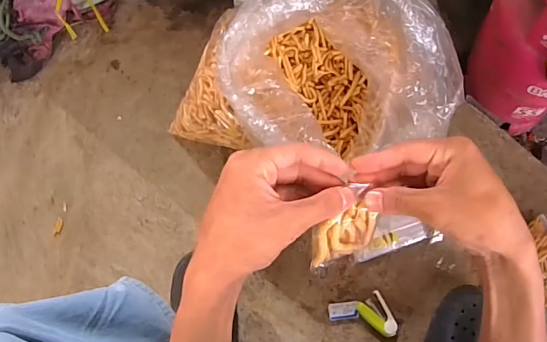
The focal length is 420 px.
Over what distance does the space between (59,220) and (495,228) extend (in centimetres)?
82.3

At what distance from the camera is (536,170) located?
772 mm

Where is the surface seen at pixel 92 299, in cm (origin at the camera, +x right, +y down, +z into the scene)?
(-21.3, 15.4, 45.1)

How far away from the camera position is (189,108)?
77.2cm

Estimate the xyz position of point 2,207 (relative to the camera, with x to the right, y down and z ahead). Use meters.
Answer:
(-0.634, 0.091, 0.839)

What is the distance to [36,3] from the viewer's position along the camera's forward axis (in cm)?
85.1

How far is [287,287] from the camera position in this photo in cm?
75.4

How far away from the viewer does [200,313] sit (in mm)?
285

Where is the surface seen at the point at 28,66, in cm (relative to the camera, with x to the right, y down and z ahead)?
(-62.7, -26.2, 92.1)

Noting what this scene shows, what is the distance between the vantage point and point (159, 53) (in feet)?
3.061

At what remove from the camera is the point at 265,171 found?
301mm

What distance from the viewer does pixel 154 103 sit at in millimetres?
890

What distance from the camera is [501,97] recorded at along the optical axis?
28.81 inches
